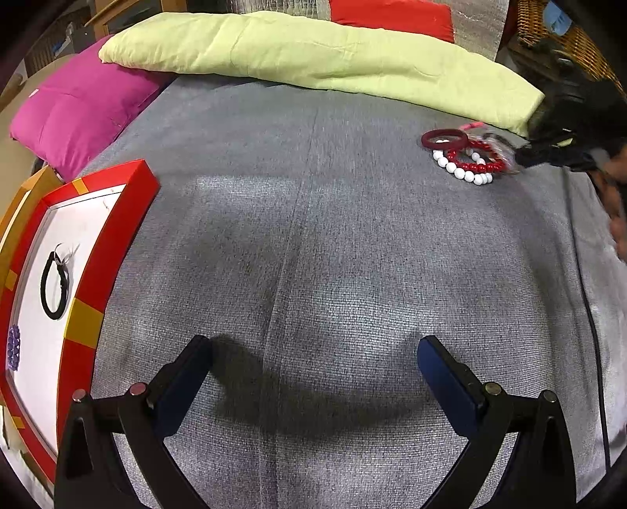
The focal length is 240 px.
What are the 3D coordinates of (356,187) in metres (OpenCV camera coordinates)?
(0.030, -0.056, 0.159)

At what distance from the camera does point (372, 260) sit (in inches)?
5.12

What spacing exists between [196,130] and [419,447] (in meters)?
0.323

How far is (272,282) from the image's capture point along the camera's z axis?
12.4cm

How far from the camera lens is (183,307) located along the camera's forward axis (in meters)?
0.116

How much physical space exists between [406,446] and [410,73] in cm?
39.2

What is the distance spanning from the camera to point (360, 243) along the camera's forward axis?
136 millimetres

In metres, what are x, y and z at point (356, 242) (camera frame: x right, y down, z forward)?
(0.025, -0.015, 0.136)

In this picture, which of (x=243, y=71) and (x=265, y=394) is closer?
(x=265, y=394)

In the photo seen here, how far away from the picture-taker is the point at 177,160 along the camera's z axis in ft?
0.604

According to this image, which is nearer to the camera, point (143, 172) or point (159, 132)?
point (143, 172)

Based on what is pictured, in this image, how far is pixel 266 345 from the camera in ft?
0.354

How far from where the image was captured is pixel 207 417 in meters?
0.090

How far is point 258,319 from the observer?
11.4cm

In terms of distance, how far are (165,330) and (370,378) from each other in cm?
10.8

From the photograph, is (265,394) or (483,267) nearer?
(265,394)

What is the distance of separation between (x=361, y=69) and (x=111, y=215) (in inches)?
12.71
